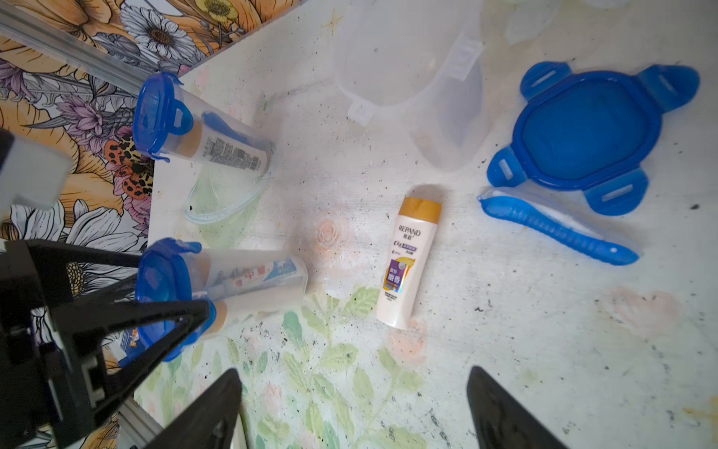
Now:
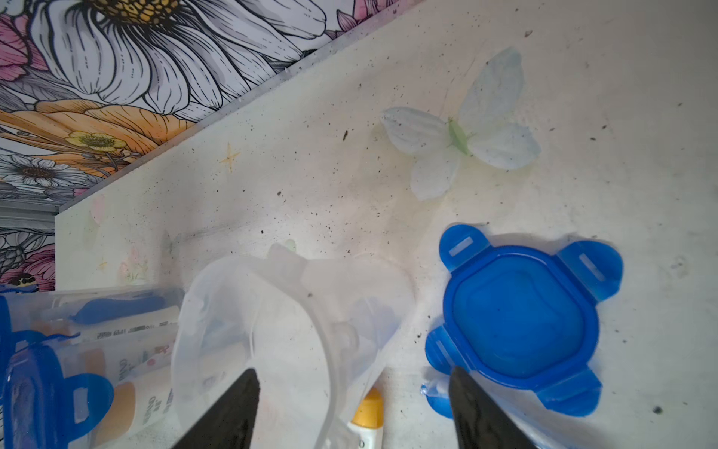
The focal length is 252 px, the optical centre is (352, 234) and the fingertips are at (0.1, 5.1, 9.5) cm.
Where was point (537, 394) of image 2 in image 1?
[585, 193]
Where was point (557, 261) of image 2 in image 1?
[635, 80]
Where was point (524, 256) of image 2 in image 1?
[604, 79]
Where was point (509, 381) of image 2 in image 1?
[562, 183]
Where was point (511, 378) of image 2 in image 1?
[565, 180]
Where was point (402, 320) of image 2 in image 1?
[471, 149]
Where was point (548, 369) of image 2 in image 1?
[601, 170]
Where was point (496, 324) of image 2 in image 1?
[561, 139]
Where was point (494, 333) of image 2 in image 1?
[557, 147]
